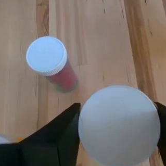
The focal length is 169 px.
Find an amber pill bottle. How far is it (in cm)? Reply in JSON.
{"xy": [119, 127], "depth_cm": 8.8}
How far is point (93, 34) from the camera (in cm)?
18.4
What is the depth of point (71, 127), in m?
0.08
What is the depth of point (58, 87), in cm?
15.4
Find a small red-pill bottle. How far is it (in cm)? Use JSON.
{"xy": [49, 60], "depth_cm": 11.0}
